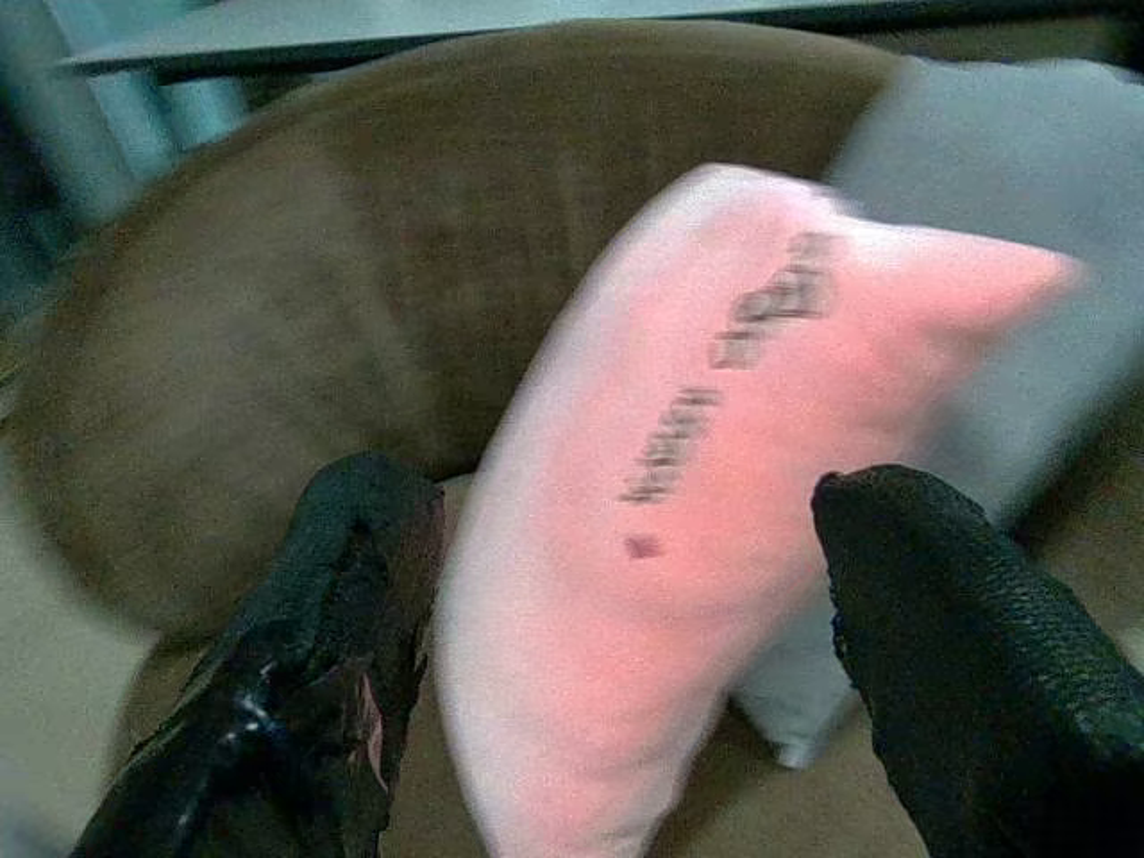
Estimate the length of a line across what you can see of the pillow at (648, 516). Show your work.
Real span ~ 33.9 cm
Edge pixels: (459, 771), (869, 222)
Span in the image = sqrt((869 - 459)**2 + (771 - 222)**2) = 685 px
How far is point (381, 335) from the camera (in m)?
0.625
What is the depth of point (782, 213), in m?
0.328
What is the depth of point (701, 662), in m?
0.349
